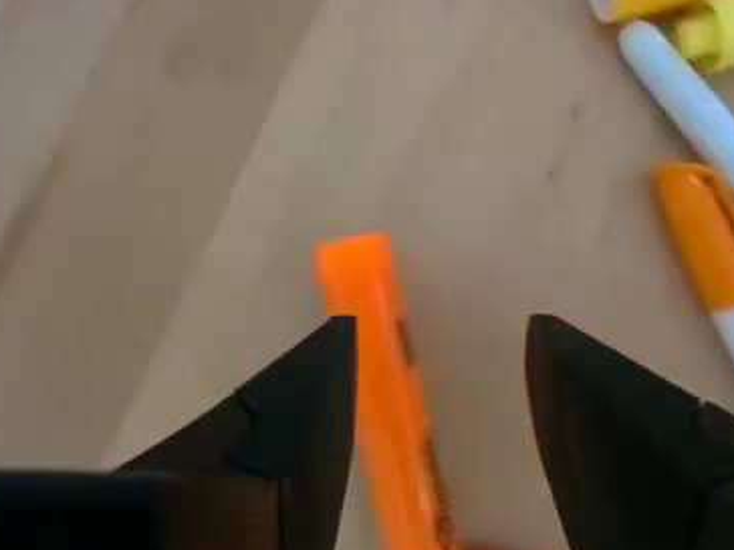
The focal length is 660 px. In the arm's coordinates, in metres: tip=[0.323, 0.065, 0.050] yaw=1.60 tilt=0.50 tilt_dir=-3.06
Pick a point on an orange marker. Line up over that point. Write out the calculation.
Orange marker: pixel (392, 414)
Where the gripper would land: (414, 343)
Gap right in the picture ≈ -0.004 m
Gap up in the picture ≈ -0.017 m
Picture right, in the arm's axes = (cos(yaw), sin(yaw)) = (cos(1.60), sin(1.60)) = (-0.029, 1.000)
Picture up, in the arm's axes = (-sin(yaw), cos(yaw)) = (-1.000, -0.029)
Move = gap right · picture right + gap up · picture up = -0.004 · (-0.029, 1.000) + (-0.017) · (-1.000, -0.029) = (0.017, -0.004) m
New position = tip + move = (0.323, 0.065) + (0.017, -0.004) = (0.340, 0.061) m
Distance to move = √(0.017² + (-0.004)²) = 0.017 m
Lined up to begin with (within 0.02 m)? 0.017 < 0.02, so yes
